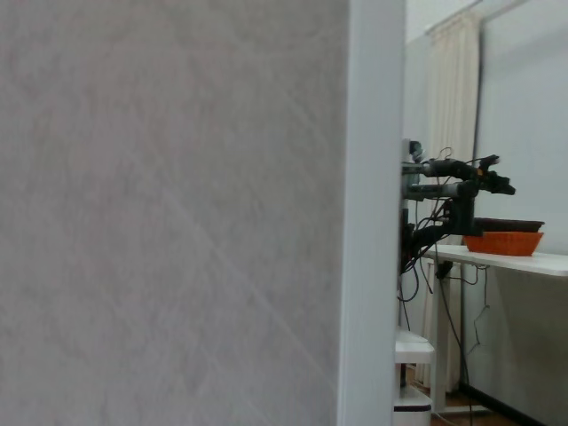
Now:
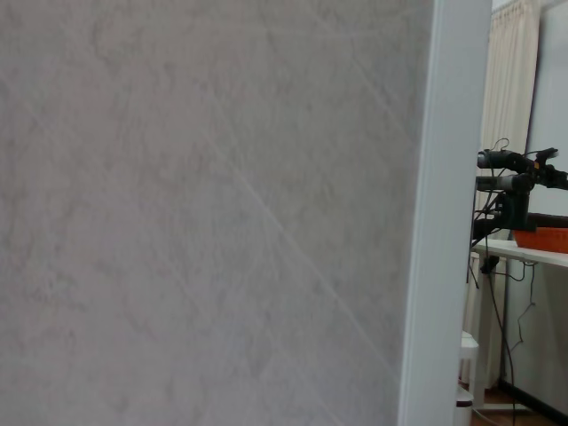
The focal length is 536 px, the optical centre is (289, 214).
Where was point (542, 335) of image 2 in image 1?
[498, 336]
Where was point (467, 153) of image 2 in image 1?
[388, 164]
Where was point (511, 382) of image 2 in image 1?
[471, 384]
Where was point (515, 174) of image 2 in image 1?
[460, 181]
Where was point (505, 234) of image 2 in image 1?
[458, 240]
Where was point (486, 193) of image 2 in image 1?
[434, 201]
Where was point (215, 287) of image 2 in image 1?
[147, 306]
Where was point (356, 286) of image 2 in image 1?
[289, 298]
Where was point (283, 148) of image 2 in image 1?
[210, 167]
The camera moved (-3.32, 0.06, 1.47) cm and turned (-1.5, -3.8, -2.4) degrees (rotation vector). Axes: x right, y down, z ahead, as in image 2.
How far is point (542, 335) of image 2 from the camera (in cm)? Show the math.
Same point in image 1: (498, 336)
Lens distortion: small
Without the rotation = (498, 336) rotated by (1.5, 3.8, 2.4) degrees = (534, 334)
Shift in x = 534 - 542 = -8 px, too small to triangulate
Depth by eye ≈ 244.1 cm
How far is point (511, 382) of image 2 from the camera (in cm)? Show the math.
Same point in image 1: (471, 384)
Lens distortion: small
Without the rotation = (471, 384) rotated by (1.5, 3.8, 2.4) degrees = (503, 381)
Shift in x = 503 - 511 = -8 px, too small to triangulate
Depth by eye ≈ 258.6 cm
